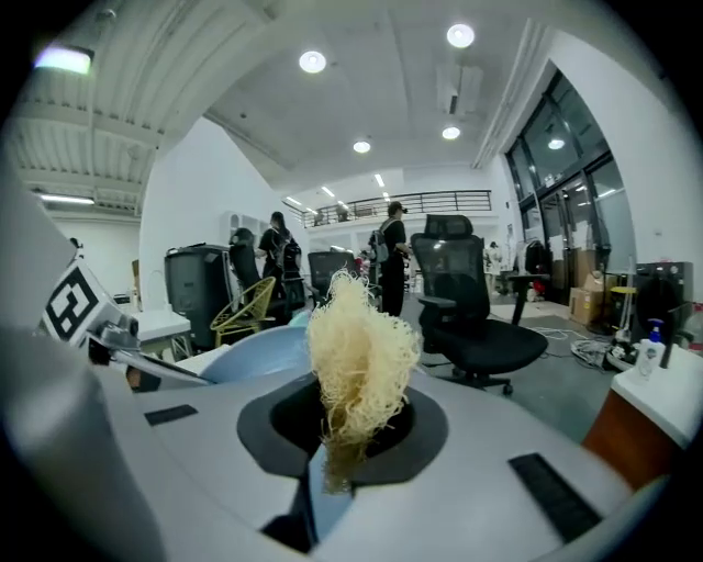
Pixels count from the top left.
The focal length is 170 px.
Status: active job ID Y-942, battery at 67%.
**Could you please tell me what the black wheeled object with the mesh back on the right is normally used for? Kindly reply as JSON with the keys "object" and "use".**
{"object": "office chair", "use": "sitting on, for example at a desk"}

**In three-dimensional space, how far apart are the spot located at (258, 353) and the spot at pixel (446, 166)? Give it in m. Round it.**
about 6.8 m

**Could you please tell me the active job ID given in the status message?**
The active job ID is Y-942.

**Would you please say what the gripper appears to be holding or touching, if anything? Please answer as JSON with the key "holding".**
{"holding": "a tangled bundle of pale yellow, stringy strands"}

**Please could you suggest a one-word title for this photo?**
Workspace

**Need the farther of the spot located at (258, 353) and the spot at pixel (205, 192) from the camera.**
the spot at pixel (205, 192)

